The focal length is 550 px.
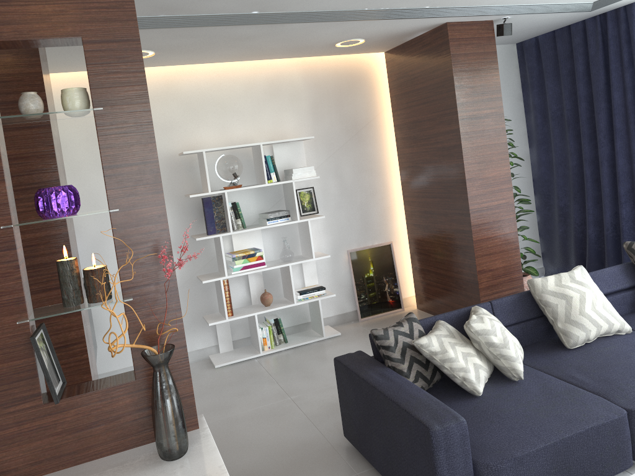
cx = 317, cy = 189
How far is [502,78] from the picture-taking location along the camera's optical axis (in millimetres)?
5834

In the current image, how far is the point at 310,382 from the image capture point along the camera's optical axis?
4.01m

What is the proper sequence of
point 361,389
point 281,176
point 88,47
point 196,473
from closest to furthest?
point 196,473
point 88,47
point 361,389
point 281,176

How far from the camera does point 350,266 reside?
17.4 ft

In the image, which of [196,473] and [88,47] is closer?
[196,473]

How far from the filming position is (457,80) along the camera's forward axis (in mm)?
4388

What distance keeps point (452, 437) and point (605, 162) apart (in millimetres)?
3769

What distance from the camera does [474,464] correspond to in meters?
2.25

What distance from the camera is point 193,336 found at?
479 cm

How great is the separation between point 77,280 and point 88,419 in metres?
0.44

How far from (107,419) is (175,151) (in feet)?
10.5

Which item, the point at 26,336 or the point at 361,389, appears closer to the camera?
the point at 26,336

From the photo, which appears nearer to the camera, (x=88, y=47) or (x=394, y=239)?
(x=88, y=47)

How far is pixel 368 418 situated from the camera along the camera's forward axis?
108 inches

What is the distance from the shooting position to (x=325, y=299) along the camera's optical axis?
523 centimetres

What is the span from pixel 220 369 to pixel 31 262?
2157mm

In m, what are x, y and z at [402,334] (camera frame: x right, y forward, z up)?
(0.45, 2.92, -0.78)

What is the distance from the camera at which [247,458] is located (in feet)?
10.1

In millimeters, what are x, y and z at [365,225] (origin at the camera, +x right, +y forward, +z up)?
(473, 5386, -356)

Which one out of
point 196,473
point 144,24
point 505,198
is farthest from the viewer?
point 505,198

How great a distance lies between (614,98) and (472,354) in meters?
3.17

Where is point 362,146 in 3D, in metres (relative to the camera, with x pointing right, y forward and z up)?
(0.44, 5.37, 0.42)

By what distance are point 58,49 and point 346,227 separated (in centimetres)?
293
